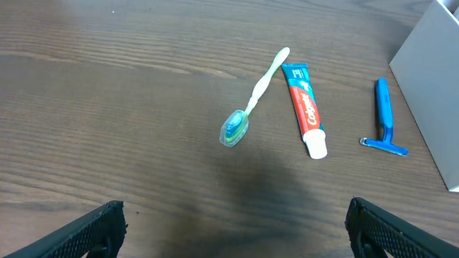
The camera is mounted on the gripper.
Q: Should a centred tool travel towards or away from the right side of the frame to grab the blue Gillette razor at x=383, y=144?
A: towards
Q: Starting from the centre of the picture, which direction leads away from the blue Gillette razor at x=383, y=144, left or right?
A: left
